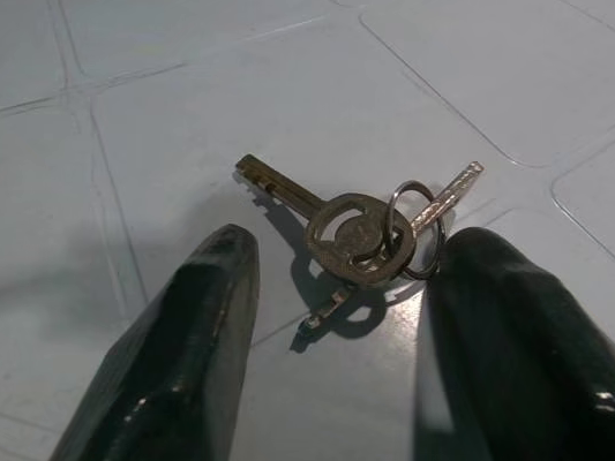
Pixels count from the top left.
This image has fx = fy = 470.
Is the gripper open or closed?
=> The gripper is open.
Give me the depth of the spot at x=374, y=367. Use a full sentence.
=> The camera depth at the spot at x=374, y=367 is 9.8cm.
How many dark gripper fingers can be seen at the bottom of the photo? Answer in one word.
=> Two
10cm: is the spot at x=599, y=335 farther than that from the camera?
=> No
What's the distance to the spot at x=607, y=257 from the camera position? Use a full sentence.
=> The camera depth at the spot at x=607, y=257 is 11.9cm.
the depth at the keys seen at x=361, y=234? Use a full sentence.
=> The z-distance from the camera to the keys seen at x=361, y=234 is 10.2cm.
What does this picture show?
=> A small bunch of metal keys on a ring lies on a pale surface marked with lines, between two dark gripper fingers.
